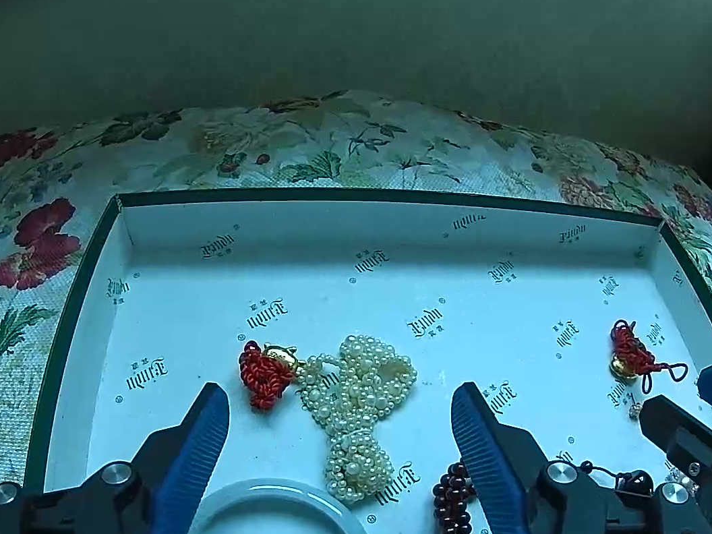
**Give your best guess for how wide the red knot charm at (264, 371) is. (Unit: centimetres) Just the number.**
2.0

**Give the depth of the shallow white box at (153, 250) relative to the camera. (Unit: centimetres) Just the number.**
19.5

